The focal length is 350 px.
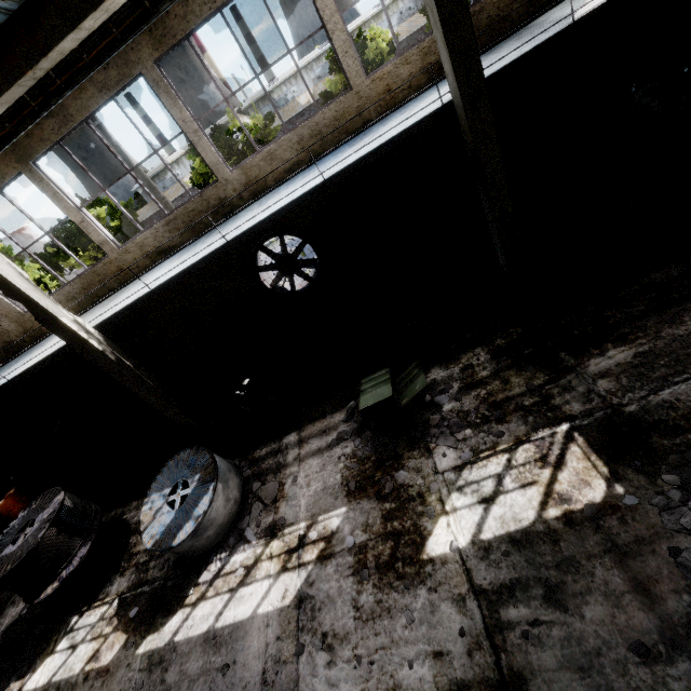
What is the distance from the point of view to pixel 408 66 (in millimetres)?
8242

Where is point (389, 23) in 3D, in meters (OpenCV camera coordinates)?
(0.99, -7.29, 7.81)

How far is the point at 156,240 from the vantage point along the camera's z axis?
1005 cm

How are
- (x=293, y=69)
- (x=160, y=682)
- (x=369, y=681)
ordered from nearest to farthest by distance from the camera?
(x=369, y=681) < (x=160, y=682) < (x=293, y=69)

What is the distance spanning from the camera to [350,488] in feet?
21.4

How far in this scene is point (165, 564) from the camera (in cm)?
752

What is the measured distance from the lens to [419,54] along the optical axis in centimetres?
813

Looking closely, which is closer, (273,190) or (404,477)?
(404,477)

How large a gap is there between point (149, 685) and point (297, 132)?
1175cm

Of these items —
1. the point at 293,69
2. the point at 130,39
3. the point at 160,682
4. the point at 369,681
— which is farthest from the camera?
the point at 293,69

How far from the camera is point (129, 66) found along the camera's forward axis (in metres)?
7.77

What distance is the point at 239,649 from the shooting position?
551cm

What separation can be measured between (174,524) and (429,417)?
548cm

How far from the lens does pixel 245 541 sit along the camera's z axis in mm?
6891

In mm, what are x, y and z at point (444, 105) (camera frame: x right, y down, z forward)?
(1907, -4636, 6668)

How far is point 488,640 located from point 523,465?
90.3 inches

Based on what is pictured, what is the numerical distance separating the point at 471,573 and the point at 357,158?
7482mm

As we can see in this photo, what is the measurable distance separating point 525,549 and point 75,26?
9862 millimetres

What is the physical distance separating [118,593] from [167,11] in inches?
496

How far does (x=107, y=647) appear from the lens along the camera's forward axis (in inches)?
267

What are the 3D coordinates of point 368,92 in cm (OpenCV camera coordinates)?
(57, -621, 847)

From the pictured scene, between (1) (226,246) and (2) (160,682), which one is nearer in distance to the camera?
(2) (160,682)

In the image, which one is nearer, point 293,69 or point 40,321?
point 40,321
